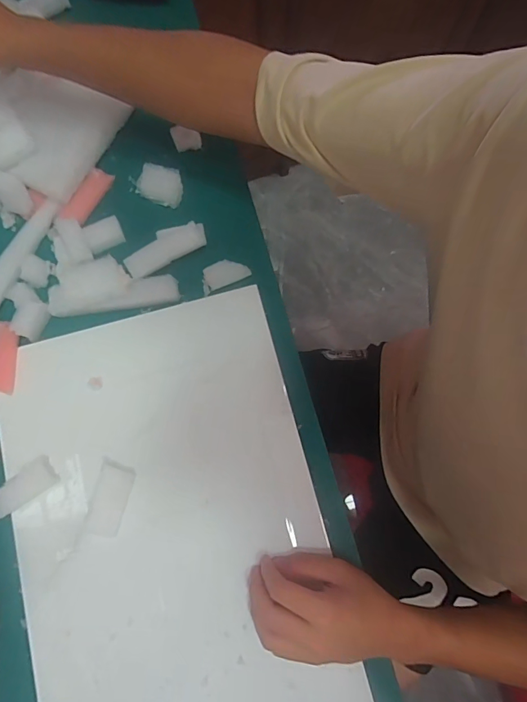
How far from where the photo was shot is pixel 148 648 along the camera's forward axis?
0.38 m

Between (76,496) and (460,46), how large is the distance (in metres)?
1.30

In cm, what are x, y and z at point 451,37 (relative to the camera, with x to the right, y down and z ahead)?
(46.5, -77.6, 100.8)

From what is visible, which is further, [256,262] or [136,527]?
[256,262]

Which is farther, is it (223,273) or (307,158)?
(223,273)

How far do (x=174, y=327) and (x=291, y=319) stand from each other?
0.80m

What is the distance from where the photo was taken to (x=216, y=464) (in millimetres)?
423

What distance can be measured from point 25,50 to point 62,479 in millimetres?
405

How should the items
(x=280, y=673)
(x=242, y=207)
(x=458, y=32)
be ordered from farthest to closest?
(x=458, y=32)
(x=242, y=207)
(x=280, y=673)

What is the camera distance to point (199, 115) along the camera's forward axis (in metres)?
0.38

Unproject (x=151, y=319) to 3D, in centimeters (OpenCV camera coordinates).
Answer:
(-12.2, -3.4, 44.4)

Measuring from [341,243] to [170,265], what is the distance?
90.1 cm

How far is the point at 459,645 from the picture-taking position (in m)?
0.35

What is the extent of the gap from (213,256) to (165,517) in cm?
27.8

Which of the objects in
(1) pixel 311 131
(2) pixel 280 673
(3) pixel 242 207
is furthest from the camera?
(3) pixel 242 207

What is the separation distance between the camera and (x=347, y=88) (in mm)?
293

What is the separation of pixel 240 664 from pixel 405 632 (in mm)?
155

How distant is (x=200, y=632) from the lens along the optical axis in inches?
15.17

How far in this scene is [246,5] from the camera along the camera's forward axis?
85.1cm

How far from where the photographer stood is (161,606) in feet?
1.28

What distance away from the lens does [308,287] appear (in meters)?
1.25

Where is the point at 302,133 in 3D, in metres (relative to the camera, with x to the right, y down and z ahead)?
(0.031, -0.173, 0.322)

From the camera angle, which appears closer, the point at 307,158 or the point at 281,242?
the point at 307,158
